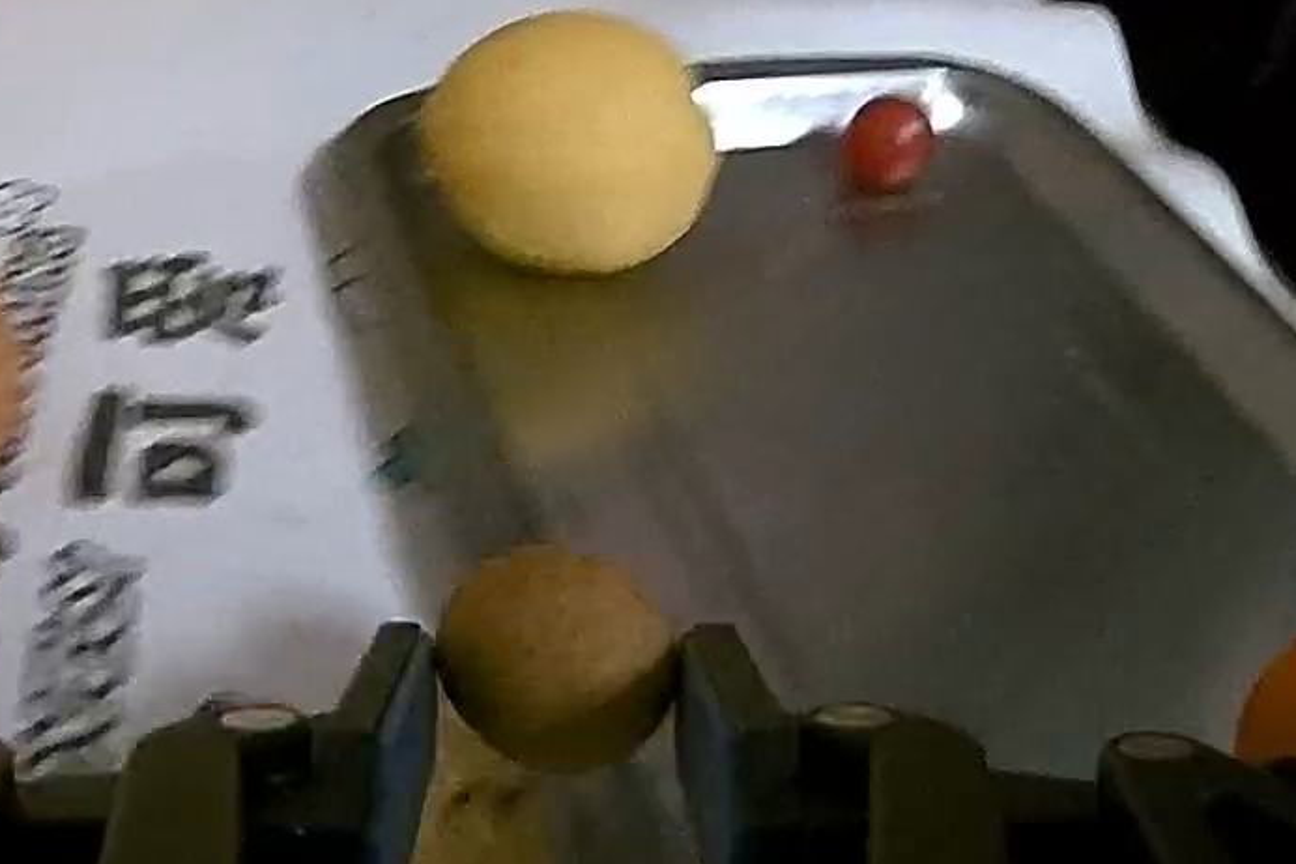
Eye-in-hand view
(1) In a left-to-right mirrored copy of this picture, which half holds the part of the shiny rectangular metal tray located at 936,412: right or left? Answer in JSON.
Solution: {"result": "left"}
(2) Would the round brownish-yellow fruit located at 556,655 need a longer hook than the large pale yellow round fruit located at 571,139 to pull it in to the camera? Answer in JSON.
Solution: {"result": "no"}
